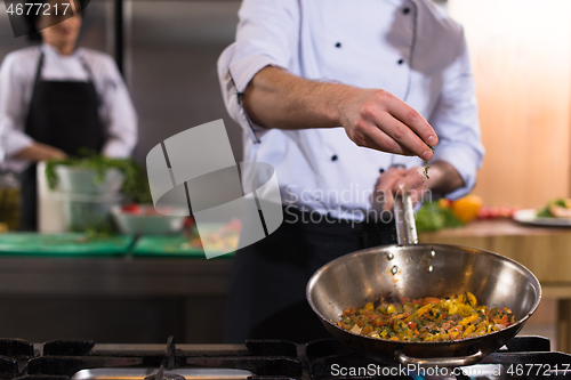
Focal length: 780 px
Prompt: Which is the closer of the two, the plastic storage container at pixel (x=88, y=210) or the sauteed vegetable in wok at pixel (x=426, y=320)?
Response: The sauteed vegetable in wok.

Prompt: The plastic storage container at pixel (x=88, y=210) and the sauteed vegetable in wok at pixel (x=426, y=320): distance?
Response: ~3.8 ft.

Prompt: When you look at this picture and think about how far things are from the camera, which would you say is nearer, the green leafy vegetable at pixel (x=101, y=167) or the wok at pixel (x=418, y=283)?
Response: The wok.

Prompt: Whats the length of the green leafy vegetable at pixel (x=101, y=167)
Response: ~0.9 ft.

